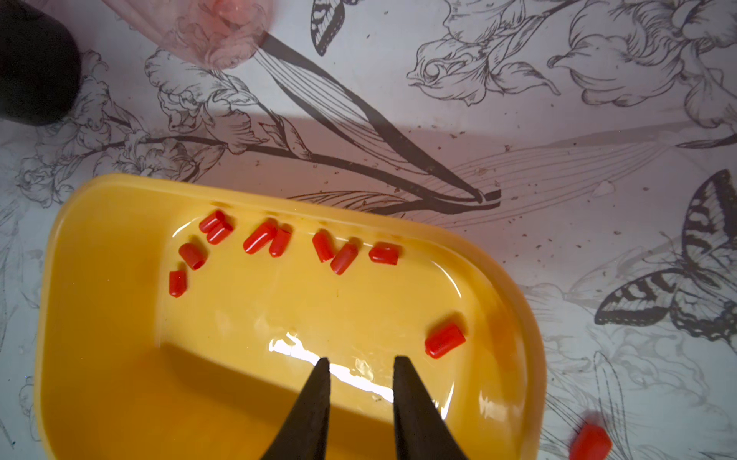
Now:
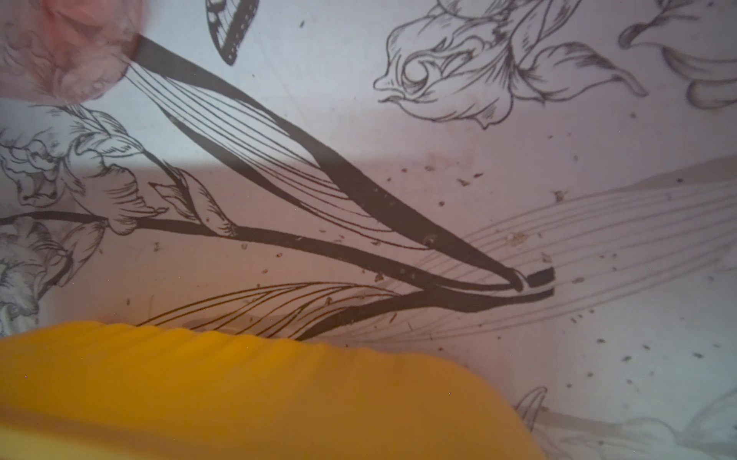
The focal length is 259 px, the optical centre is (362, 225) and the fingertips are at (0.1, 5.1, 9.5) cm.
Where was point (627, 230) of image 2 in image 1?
[544, 170]
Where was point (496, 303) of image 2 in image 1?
[465, 209]
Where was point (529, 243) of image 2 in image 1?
[487, 175]
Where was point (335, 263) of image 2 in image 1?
[371, 180]
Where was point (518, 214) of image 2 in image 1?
[483, 157]
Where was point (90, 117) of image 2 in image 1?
[226, 79]
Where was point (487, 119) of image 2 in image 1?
[470, 100]
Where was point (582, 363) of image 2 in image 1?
[513, 248]
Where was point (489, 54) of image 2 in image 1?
[475, 64]
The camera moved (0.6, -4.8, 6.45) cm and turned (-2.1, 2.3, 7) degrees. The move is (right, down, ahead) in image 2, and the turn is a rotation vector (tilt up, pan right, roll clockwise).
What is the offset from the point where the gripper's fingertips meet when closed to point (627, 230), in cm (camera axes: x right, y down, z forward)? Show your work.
Same point in image 1: (544, 170)
Lens distortion: small
With the camera's turn undone = (544, 170) rotated by (2.1, -2.3, -7) degrees = (522, 141)
Disparity in x = 522 - 627 = -105 px
Pixels from centre = 522 - 362 = 160 px
Depth = (focal length * move right - pixels from centre * move ahead) / disparity = (259 * 0.6 - 160 * 6.45) / (-105) = (155.4 - 1032) / (-105) = -876.6 / (-105) = 8.3 cm
Right of the camera = (x - centre x) * depth / focal length = (627 - 362) * 8.3 / 259 = 8.5 cm
Down from the camera = (y - centre y) * depth / focal length = (230 - 225) * 8.3 / 259 = 0.2 cm
From the fingertips = (right, down, depth) - fingertips = (8.5, 0.2, 8.3) - (0.1, 5.1, 9.5) = (8.4, -4.9, -1.2) cm
If I closed now, would that point be between the fingertips? no
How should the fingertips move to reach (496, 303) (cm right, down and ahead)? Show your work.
Same point in image 1: (465, 209)
Lens distortion: small
With the camera's turn undone = (465, 209) rotated by (2.1, -2.3, -7) degrees = (450, 188)
Disparity in y = 188 - 303 = -115 px
Pixels from centre = 188 - 225 = -37 px
Depth = (focal length * move down - pixels from centre * move ahead) / disparity = (259 * (-4.8) - (-37) * 6.45) / (-115) = (-1243.2 - (-238.65)) / (-115) = -1004.55 / (-115) = 8.7 cm
Right of the camera ~ 4.5 cm
Down from the camera ~ 2.4 cm
From the fingertips = (right, down, depth) - fingertips = (4.5, 2.4, 8.7) - (0.1, 5.1, 9.5) = (4.4, -2.7, -0.8) cm
If I closed now, would that point be between the fingertips? no
